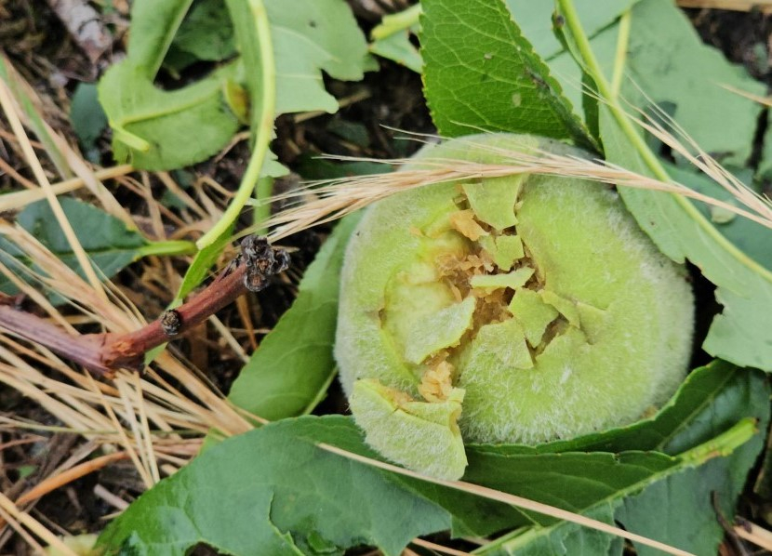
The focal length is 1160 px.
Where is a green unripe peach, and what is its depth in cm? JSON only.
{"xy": [503, 313], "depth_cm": 14.7}
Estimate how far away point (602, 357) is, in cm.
14.7
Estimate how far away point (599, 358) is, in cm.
14.7
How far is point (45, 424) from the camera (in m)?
0.186
